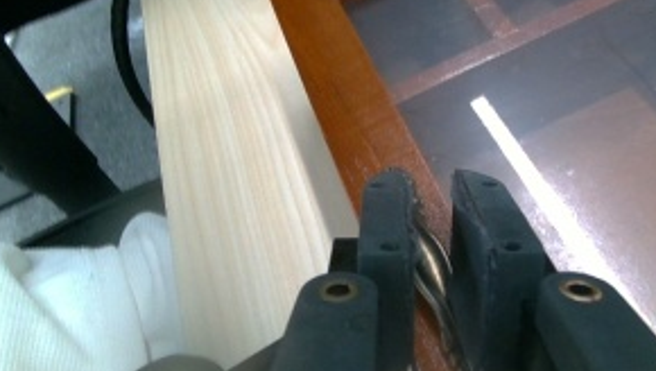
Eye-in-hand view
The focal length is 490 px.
Query: Estimate the camera's range to point (313, 225). In cm, please. Round it. Leave out the unit.
Result: 20
Query: What distance is point (279, 152) from the camera at in cm? Round it. Leave out the unit.
Result: 23
Query: Need depth of point (530, 344) from the camera. In cm, please. Round it. Leave out the unit.
Result: 7
